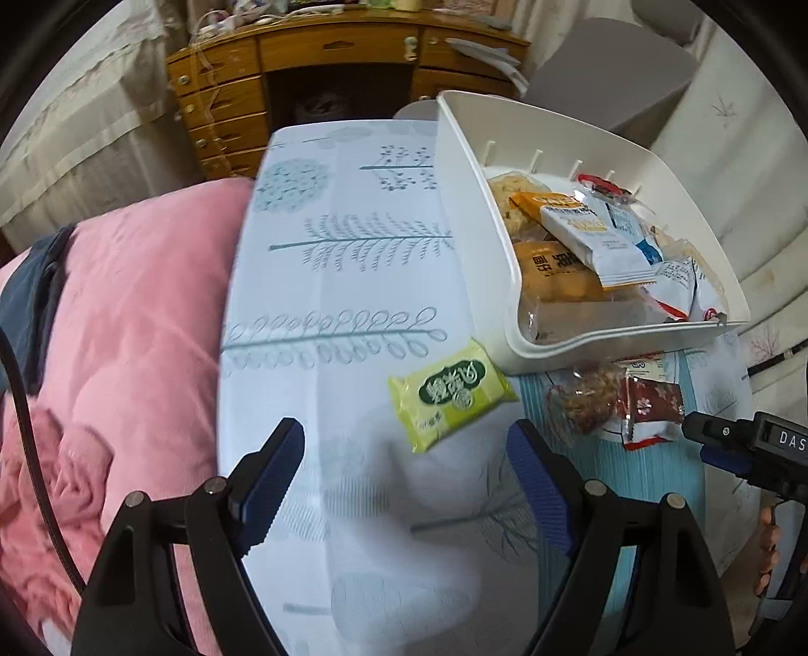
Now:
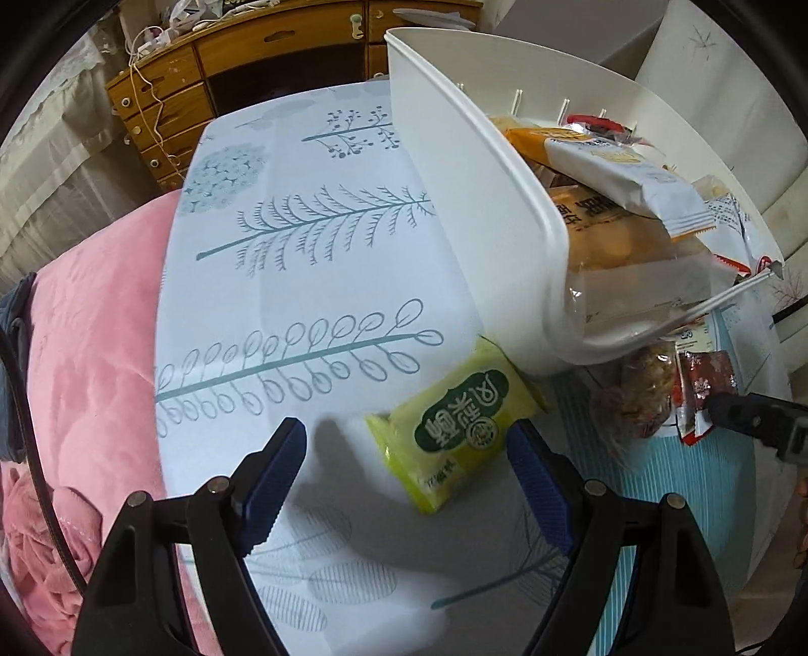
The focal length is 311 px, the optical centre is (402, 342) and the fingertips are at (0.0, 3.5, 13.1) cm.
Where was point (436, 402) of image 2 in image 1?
[436, 373]
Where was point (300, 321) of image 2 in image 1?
[349, 309]
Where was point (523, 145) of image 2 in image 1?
[527, 206]
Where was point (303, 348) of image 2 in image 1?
[349, 328]
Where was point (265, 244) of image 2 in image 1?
[327, 249]
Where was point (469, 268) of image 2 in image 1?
[471, 291]
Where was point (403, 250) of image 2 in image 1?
[428, 271]
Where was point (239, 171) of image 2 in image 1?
[307, 184]
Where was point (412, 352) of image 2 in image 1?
[424, 342]
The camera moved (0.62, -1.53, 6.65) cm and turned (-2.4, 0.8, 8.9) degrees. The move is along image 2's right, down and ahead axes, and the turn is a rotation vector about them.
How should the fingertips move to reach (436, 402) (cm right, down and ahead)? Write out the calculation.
In image 1: (436, 373)
Lens distortion: small
Corrected for the turn = (436, 373) rotated by (2.4, -0.8, -8.9) degrees = (435, 355)
Shift in y = 355 − 402 = -47 px
Pixels from centre = 355 − 342 = 13 px
Depth = (focal length × move down − pixels from centre × move ahead) / shift = (311 × (-1.53) − 13 × 6.65) / (-47) = (-475.83 − 86.45) / (-47) = -562.28 / (-47) = 12.0 cm
Right of the camera = (x − centre x) × depth / focal length = (436 − 402) × 12.0 / 311 = 1.3 cm
Down from the camera = (y − centre y) × depth / focal length = (402 − 342) × 12.0 / 311 = 2.3 cm
Offset = (right, down, depth) − fingertips = (1.3, 2.3, 12.0) − (0.0, 3.5, 13.1) = (1.3, -1.2, -1.1) cm
Between the fingers? maybe
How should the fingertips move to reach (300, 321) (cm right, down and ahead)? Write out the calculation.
In image 1: (349, 309)
Lens distortion: small
Corrected for the turn = (349, 309) rotated by (2.4, -0.8, -8.9) degrees = (339, 305)
Shift in x = 339 − 300 = 39 px
Pixels from centre = 339 − 402 = -63 px
Depth = (focal length × move right − pixels from centre × move ahead) / shift = (311 × 0.62 − (-63) × 6.65) / 39 = (192.82 − (-418.95)) / 39 = 611.77 / 39 = 15.7 cm
Right of the camera ≈ -5.4 cm
Down from the camera ≈ -1.1 cm
Offset = (right, down, depth) − fingertips = (-5.4, -1.1, 15.7) − (0.0, 3.5, 13.1) = (-5.4, -4.6, 2.6) cm
Between the fingers? no
